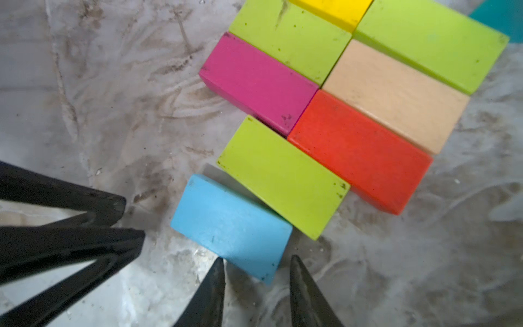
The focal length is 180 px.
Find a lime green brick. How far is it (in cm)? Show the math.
Pixel: (298, 187)
Opposite edges: (230, 141), (333, 213)
Size in pixels = √((333 − 230)² + (213 − 141)²) = 126 px
Physical size ≈ 6.0 cm
Distance = focal length × physical size ÷ size in pixels = 180 × 6.0 ÷ 126 = 8.6 cm
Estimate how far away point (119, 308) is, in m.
0.11
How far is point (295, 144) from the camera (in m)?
0.09
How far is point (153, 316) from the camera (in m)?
0.10
